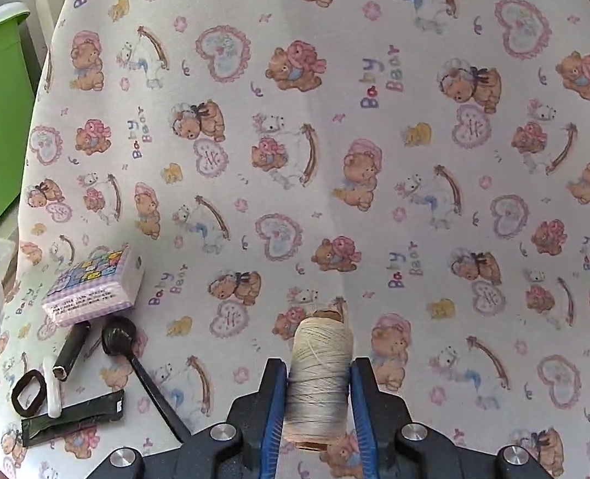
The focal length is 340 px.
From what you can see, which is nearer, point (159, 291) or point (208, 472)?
point (208, 472)

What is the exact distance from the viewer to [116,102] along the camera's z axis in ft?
0.683

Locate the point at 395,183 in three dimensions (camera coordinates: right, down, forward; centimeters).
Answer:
(6.4, -3.7, 20.9)

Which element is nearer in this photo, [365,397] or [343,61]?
[365,397]

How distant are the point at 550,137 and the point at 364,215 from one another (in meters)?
0.139

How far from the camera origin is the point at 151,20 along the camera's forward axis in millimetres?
168

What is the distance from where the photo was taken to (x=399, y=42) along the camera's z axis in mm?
153

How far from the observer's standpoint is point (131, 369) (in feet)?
0.617

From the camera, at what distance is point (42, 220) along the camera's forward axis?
0.836ft

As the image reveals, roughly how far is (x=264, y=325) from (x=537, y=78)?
0.737 ft

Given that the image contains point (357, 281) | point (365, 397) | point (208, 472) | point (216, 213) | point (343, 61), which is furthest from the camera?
point (216, 213)

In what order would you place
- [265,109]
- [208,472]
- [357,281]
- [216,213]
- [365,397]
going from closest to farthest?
[208,472] → [365,397] → [265,109] → [357,281] → [216,213]

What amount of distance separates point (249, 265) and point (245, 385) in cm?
9.0

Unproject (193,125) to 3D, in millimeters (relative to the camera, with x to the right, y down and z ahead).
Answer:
(-68, -77, 208)

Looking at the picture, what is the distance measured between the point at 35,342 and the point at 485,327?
1.120ft

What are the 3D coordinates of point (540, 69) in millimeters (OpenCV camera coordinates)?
(135, -103, 135)

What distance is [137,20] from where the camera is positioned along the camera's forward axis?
0.555ft

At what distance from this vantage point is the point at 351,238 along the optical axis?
0.764ft

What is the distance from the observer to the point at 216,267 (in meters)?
0.243

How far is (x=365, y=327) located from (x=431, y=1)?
7.49 inches

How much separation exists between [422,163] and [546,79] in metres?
0.099

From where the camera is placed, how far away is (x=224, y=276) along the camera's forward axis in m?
0.235

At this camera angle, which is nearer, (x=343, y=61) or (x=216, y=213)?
(x=343, y=61)
